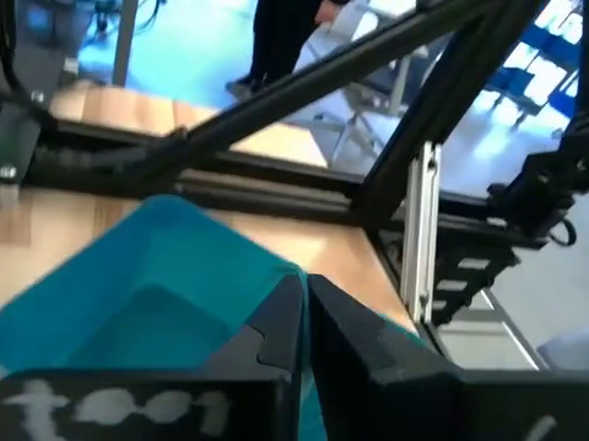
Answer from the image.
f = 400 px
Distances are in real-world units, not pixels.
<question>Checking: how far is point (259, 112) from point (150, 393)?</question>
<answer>27.0 centimeters</answer>
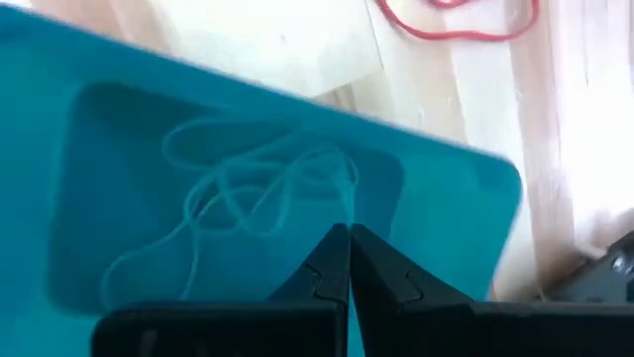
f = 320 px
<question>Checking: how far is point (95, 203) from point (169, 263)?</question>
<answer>4.2 centimeters</answer>
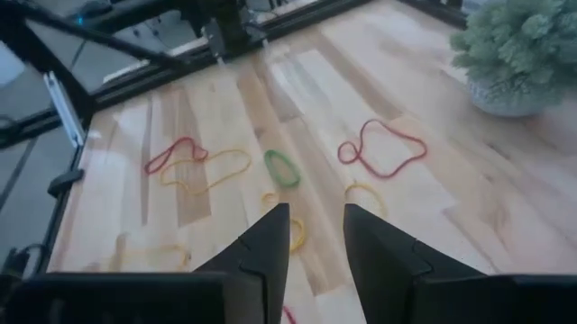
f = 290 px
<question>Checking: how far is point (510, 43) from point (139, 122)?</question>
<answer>58.5 centimeters</answer>
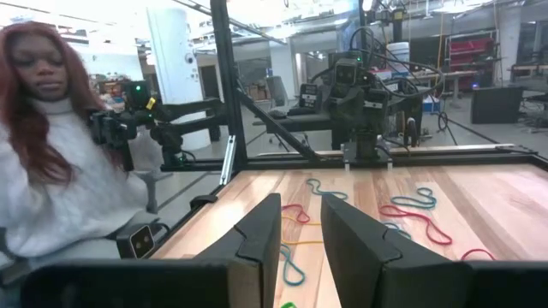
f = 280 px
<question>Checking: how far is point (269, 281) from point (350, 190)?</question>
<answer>56.7 centimeters</answer>
